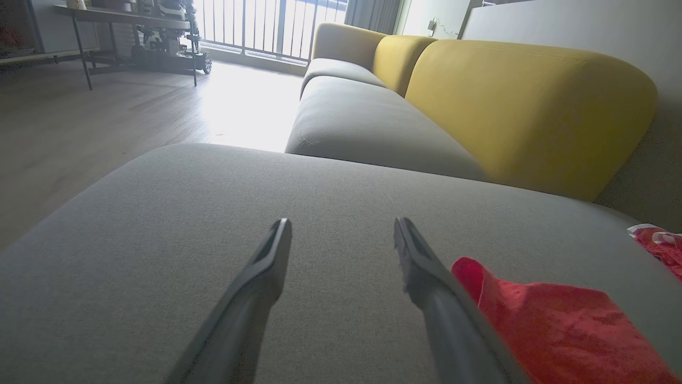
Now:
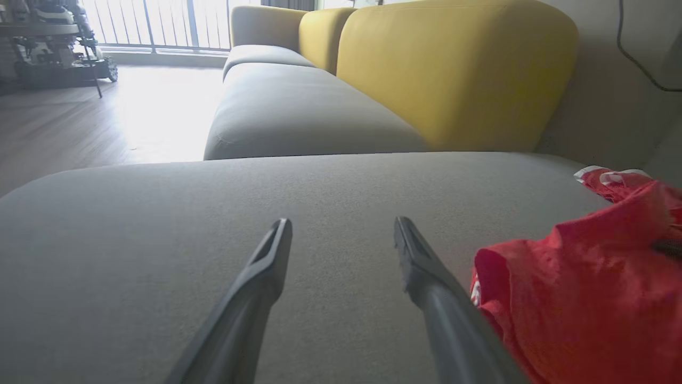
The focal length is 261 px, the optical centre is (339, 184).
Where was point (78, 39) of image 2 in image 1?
[186, 34]
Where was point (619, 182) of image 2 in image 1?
[671, 243]
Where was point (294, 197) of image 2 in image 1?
[370, 194]
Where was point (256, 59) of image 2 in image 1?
[334, 73]
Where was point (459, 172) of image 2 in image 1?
[513, 204]
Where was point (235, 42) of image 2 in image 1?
[316, 55]
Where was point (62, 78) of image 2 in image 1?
[166, 64]
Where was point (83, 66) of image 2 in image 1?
[185, 56]
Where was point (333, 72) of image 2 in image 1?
[403, 95]
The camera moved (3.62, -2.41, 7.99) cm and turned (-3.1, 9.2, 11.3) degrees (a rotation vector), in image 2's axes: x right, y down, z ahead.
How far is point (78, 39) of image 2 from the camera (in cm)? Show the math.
In image 1: (186, 34)
Lens distortion: too large to triangulate
Depth ≈ 184.8 cm
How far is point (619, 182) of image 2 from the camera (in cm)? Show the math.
In image 1: (671, 243)
Lens distortion: too large to triangulate
Depth ≈ 38.4 cm
